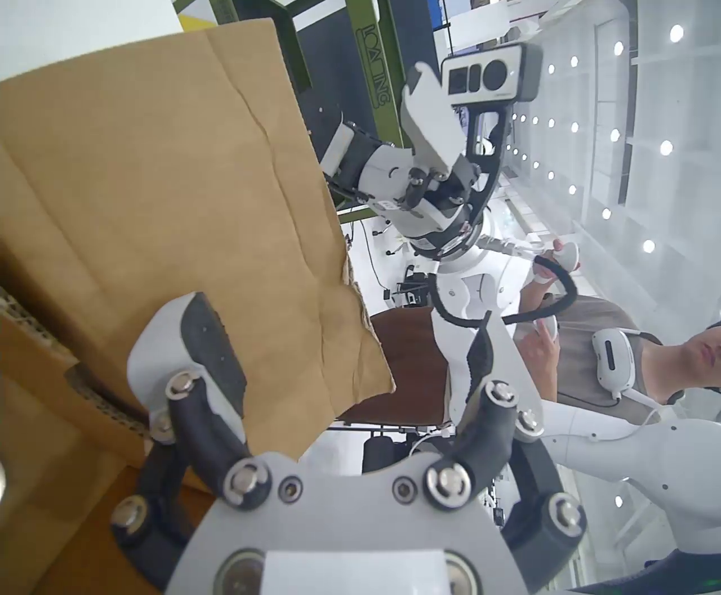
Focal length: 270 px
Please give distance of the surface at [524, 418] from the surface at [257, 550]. roughly 7.8 cm
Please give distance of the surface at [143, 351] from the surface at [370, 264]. roughly 269.5 cm
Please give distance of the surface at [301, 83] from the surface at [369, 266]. roughly 185.7 cm
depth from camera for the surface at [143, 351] roughly 8.1 cm
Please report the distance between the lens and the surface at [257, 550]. roughly 4.9 cm
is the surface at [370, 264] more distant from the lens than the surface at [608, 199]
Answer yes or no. no
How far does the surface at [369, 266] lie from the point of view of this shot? roughly 267.7 cm
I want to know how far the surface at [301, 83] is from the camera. roughly 90.2 cm
